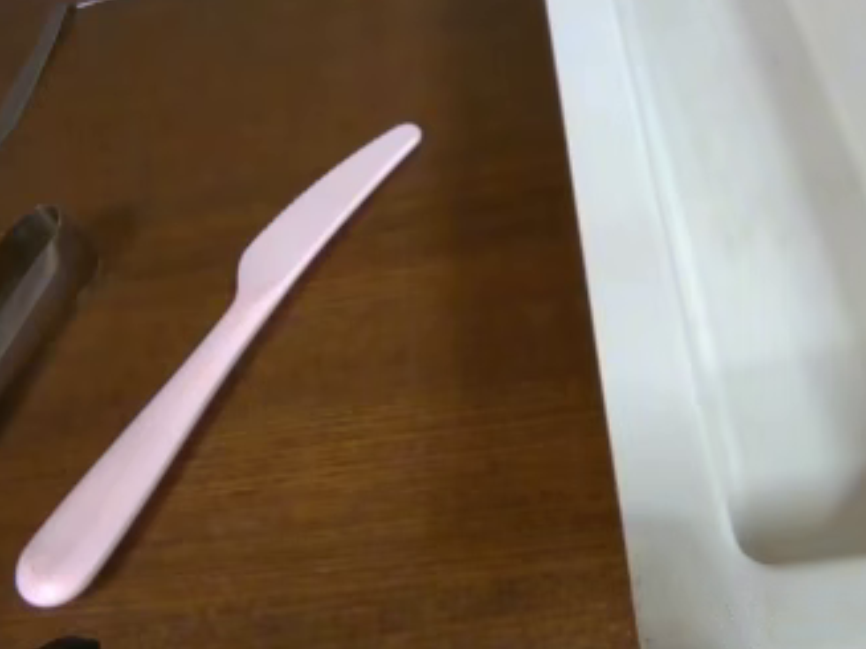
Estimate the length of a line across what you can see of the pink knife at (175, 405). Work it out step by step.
True size ≈ 16.4 cm
Edge pixels: (29, 602), (371, 143)
Size in pixels = sqrt((371 - 29)^2 + (602 - 143)^2) = 572 px
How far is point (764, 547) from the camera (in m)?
0.191
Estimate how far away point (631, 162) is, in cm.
19.1
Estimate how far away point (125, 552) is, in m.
0.218
